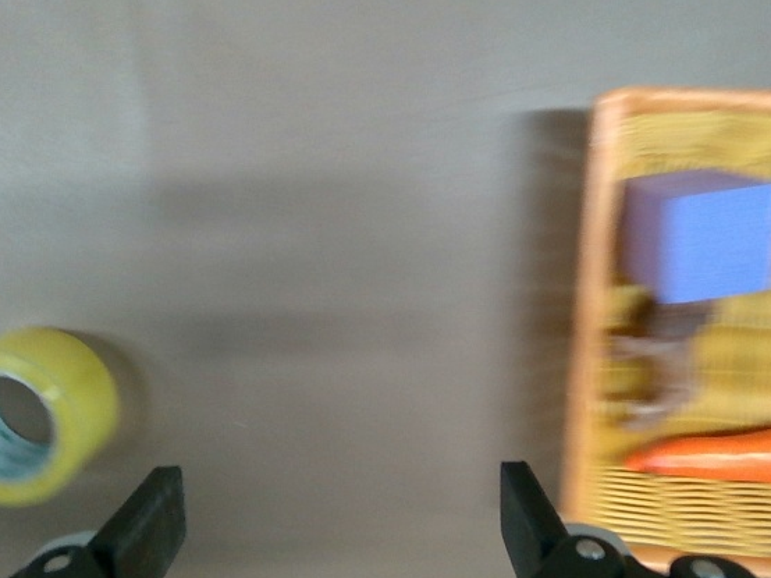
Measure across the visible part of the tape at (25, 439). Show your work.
True span ≈ 11.2 cm
Edges: (25, 330), (25, 504)
Span in the image = 504 - 330 = 174 px
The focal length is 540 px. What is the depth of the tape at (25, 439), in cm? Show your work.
Depth = focal length * true span / span in the image = 540 * 11.2 / 174 = 34.8 cm
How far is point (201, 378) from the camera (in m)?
0.38
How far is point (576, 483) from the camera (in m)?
0.32
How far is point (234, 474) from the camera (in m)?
0.39
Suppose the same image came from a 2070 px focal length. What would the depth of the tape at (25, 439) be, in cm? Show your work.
Depth = focal length * true span / span in the image = 2070 * 11.2 / 174 = 133.2 cm
